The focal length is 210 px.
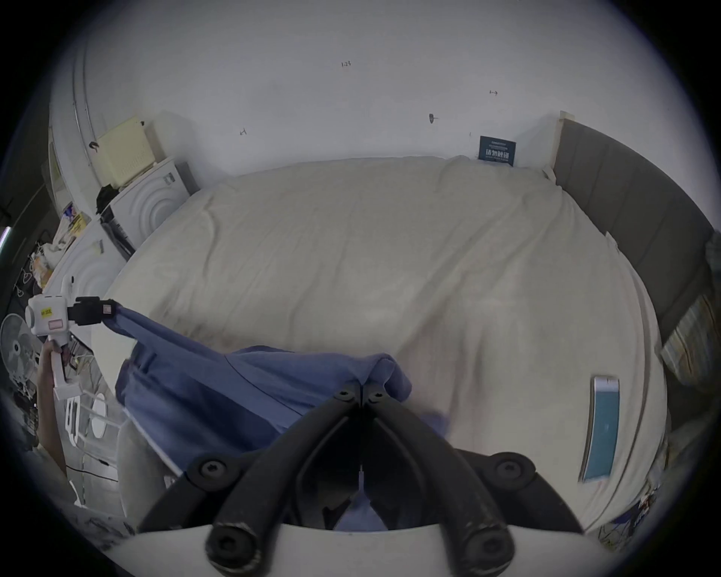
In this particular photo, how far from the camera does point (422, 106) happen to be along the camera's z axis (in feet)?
2.164

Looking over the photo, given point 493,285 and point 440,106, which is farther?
point 440,106

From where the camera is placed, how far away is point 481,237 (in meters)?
0.376

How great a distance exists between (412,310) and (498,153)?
3.080 feet

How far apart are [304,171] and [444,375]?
89.2 centimetres

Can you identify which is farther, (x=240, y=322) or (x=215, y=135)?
(x=215, y=135)

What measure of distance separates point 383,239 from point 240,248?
352 millimetres

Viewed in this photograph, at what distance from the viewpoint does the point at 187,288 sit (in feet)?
1.361

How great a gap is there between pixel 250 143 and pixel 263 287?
1070 millimetres

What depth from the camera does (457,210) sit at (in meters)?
0.452

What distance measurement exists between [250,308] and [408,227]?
0.347 metres

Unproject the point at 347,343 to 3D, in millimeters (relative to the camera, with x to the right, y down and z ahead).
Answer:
(-18, 75, 288)

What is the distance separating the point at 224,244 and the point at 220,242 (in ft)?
0.090

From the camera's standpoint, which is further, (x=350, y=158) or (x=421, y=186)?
(x=350, y=158)

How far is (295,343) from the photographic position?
0.976 feet

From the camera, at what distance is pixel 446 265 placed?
13.57 inches

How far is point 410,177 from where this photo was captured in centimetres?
61.9

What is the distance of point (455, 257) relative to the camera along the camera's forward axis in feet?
1.154

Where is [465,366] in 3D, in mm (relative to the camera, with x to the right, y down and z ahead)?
(133, 99, 240)

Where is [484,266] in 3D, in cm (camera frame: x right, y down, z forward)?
(21.5, -3.8, 32.8)

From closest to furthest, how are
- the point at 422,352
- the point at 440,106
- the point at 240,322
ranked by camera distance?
the point at 422,352 → the point at 240,322 → the point at 440,106

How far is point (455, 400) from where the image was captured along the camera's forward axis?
0.217m

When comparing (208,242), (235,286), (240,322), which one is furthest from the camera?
(208,242)
